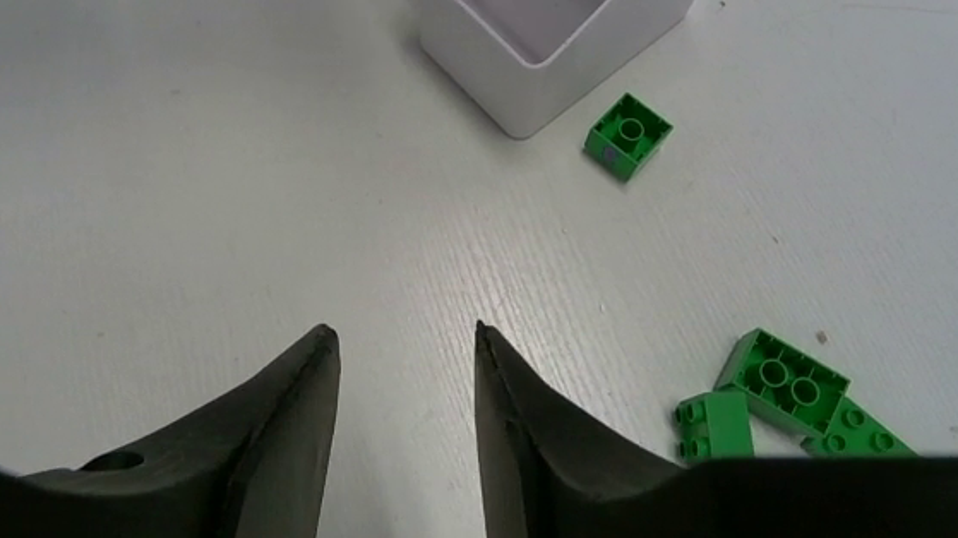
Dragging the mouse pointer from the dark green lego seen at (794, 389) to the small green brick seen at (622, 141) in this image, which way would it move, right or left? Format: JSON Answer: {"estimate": "left"}
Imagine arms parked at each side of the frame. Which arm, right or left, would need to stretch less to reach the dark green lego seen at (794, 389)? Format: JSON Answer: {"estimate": "right"}
